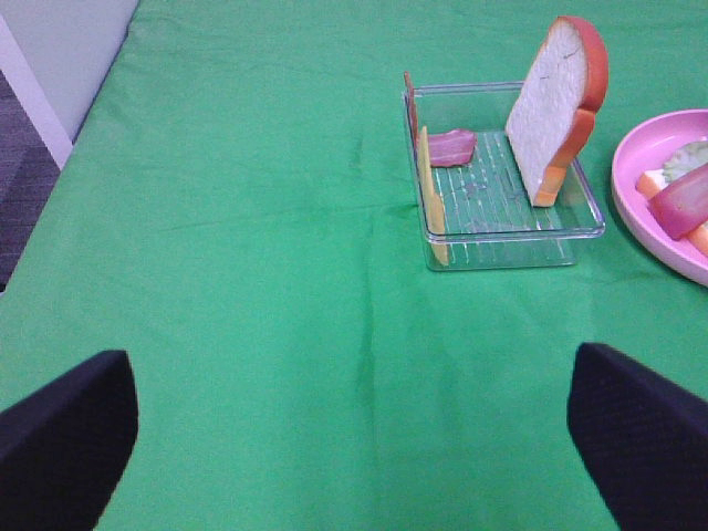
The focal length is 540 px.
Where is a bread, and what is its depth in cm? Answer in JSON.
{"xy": [551, 116], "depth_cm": 44.6}
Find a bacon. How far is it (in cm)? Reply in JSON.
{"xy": [454, 146], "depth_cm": 52.4}
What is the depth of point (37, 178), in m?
1.53
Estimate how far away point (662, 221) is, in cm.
45.4
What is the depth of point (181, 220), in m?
0.48
